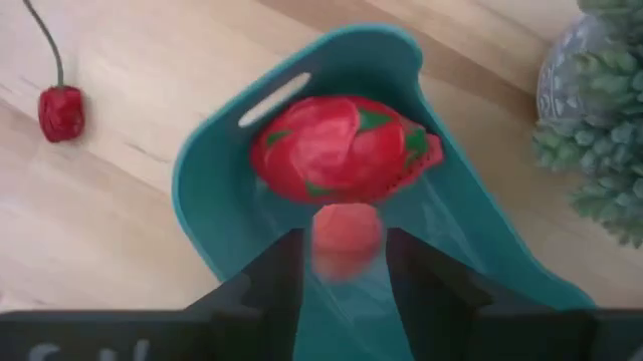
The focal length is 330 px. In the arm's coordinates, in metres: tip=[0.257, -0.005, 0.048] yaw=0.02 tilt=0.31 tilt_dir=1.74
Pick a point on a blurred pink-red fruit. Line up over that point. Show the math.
Blurred pink-red fruit: at (347, 236)
Going straight down, the gripper lands at: (350, 237)
Error right in the image ≈ -0.001 m
Error up in the image ≈ 0.002 m
Image right, in the arm's axes = (cos(yaw), sin(yaw)) = (cos(0.02), sin(0.02)) = (1.000, 0.020)
Image up, in the arm's axes = (-sin(yaw), cos(yaw)) = (-0.020, 1.000)
Move = error right × image right + error up × image up = -0.001 × (1.000, 0.020) + 0.002 × (-0.020, 1.000) = (-0.001, 0.002) m
Goal = tip + move = (0.257, -0.005) + (-0.001, 0.002) = (0.256, -0.003) m
Distance to move = √((-0.001)² + 0.002²) = 0.002 m
Lined up to begin with (within 0.02 m)? 0.002 < 0.02, so yes
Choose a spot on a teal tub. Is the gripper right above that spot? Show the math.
Teal tub: at (216, 202)
Going straight down, the gripper lands at: (350, 237)
Error right in the image ≈ -0.054 m
Error up in the image ≈ 0.009 m
Image right, in the arm's axes = (cos(yaw), sin(yaw)) = (cos(0.02), sin(0.02)) = (1.000, 0.020)
Image up, in the arm's axes = (-sin(yaw), cos(yaw)) = (-0.020, 1.000)
Move = error right × image right + error up × image up = -0.054 × (1.000, 0.020) + 0.009 × (-0.020, 1.000) = (-0.054, 0.008) m
Goal = tip + move = (0.257, -0.005) + (-0.054, 0.008) = (0.203, 0.003) m
Distance to move = √((-0.054)² + 0.008²) = 0.055 m
Lined up (within 0.02 m)? 0.055 ≥ 0.02, so no
